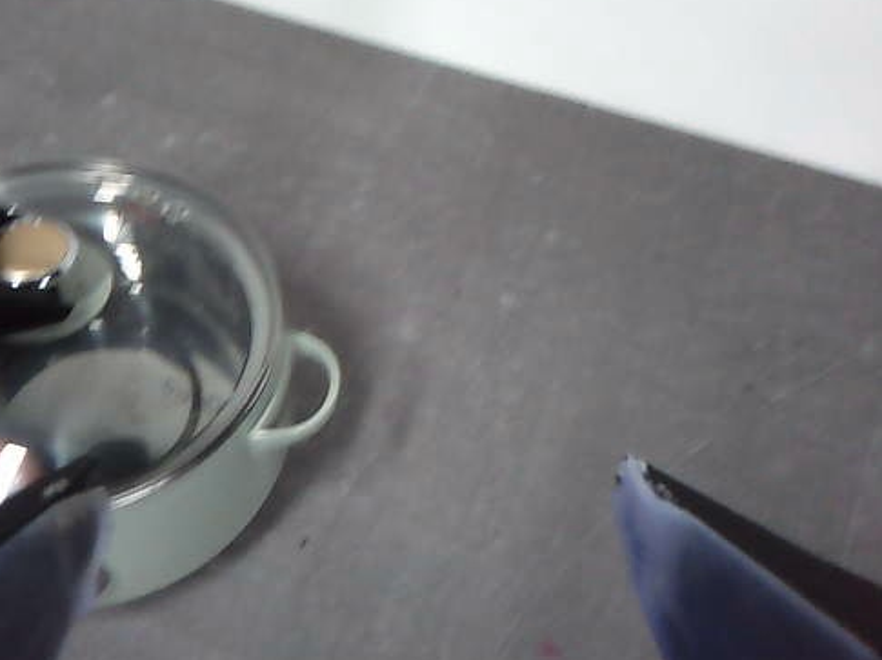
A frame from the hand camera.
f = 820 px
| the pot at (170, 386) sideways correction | 13 centimetres to the left. |
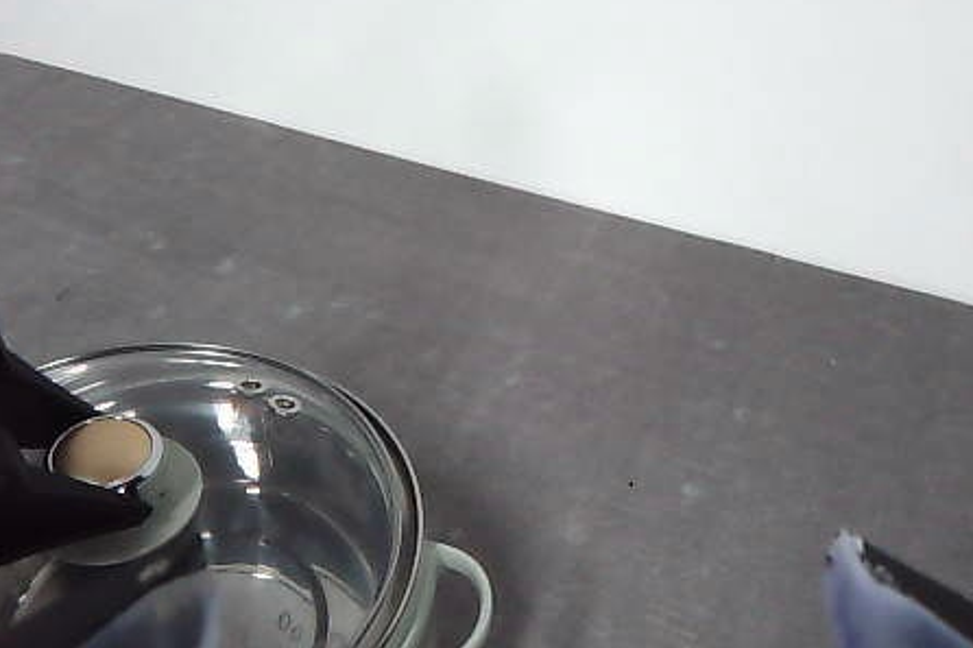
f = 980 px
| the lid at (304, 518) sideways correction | 12 centimetres to the left. |
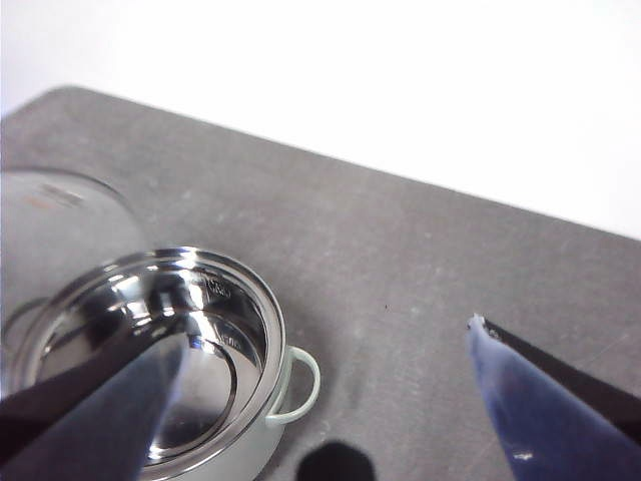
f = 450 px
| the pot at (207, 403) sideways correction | 13 centimetres to the left. |
